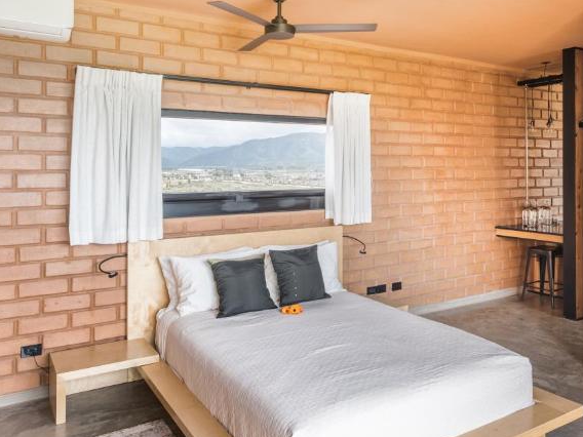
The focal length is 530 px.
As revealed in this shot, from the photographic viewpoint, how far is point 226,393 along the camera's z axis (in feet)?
8.57

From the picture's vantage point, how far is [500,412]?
102 inches

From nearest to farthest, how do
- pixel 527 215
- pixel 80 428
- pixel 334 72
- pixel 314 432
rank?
pixel 314 432 → pixel 80 428 → pixel 334 72 → pixel 527 215

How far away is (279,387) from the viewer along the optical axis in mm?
2416

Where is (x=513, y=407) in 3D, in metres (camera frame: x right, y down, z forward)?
(1.18, 1.00, 2.64)

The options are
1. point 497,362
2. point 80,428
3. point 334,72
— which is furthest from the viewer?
point 334,72

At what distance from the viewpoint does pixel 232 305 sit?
3689mm

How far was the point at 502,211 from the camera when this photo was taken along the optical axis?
637 cm

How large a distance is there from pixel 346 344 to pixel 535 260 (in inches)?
183

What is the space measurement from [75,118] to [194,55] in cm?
107

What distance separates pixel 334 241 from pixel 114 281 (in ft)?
6.26

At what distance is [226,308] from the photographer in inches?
145

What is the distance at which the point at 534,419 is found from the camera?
8.39 ft

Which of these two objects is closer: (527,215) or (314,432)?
(314,432)

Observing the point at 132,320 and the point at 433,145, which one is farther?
the point at 433,145

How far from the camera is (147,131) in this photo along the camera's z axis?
4041mm

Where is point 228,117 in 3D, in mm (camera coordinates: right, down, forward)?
(-505, -813, 4459)

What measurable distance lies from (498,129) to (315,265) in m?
3.42

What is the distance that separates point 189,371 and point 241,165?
1.96 metres

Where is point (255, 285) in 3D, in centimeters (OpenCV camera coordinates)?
(-26, 49, 381)

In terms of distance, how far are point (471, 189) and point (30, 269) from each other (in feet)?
15.1

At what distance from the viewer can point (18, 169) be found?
369 centimetres
